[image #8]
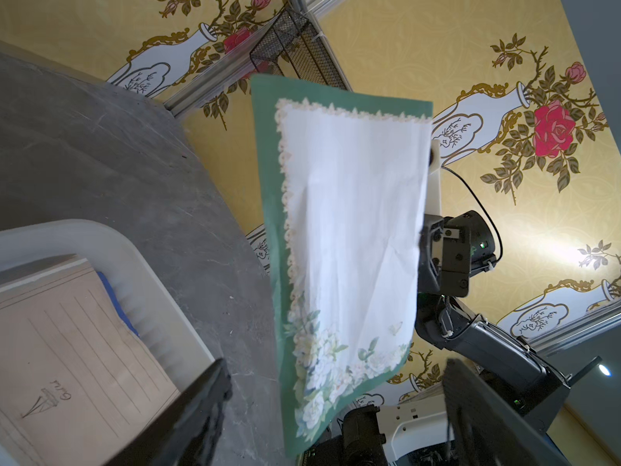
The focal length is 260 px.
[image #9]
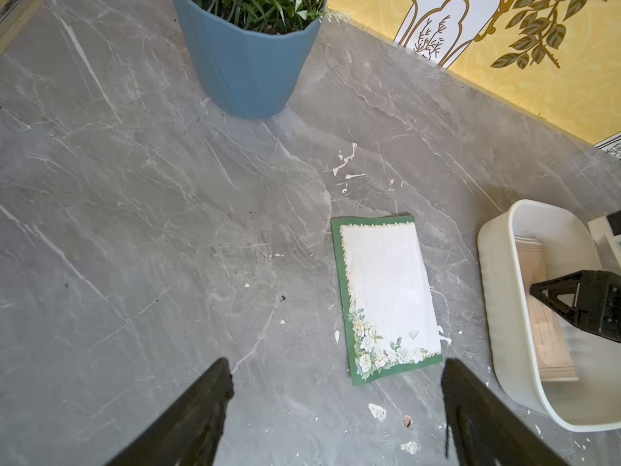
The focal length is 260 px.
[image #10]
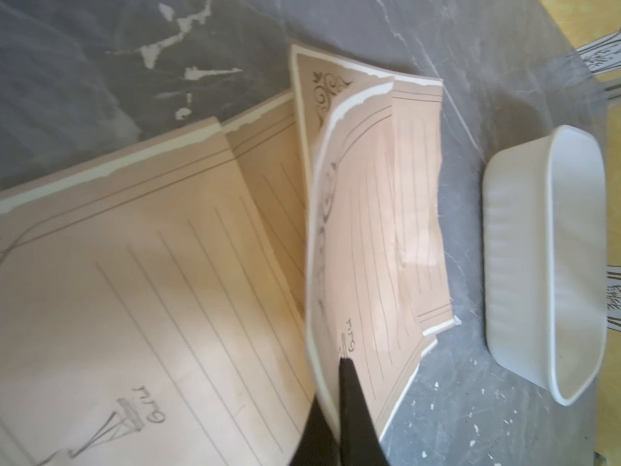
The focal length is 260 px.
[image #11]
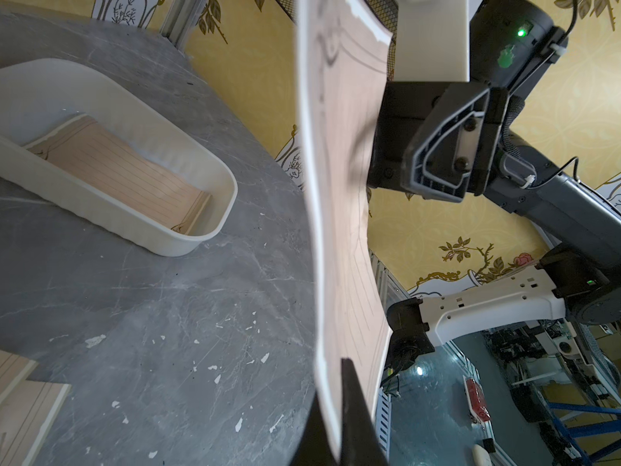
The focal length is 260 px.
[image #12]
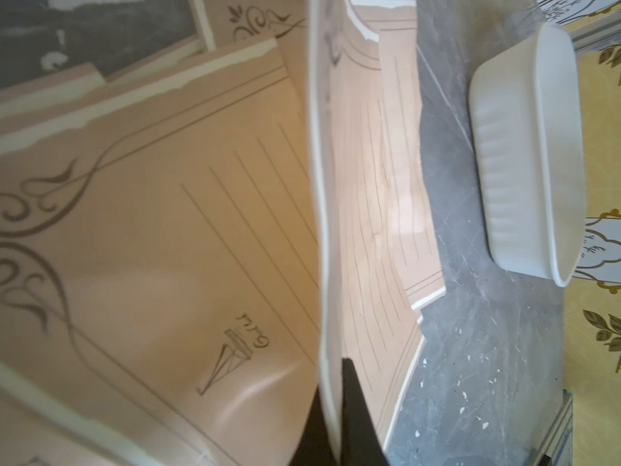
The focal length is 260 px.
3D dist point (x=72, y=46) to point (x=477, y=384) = 15.4 inches
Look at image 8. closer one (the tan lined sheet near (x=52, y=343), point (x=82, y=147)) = the tan lined sheet near (x=52, y=343)
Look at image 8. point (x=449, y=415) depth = 3.5 inches
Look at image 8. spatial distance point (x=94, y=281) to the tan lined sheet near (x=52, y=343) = 2.5 inches
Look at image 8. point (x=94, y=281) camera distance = 11.9 inches
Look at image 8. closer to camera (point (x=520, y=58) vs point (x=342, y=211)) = point (x=342, y=211)
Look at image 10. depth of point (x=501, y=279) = 9.1 inches
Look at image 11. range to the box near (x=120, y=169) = 14.8 inches
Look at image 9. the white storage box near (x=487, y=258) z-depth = 12.9 inches
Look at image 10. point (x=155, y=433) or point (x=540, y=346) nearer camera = point (x=155, y=433)
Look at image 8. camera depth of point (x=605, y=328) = 25.1 inches
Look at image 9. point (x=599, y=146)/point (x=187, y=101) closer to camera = point (x=187, y=101)
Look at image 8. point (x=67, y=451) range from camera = 9.1 inches
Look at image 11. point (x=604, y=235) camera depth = 10.1 inches
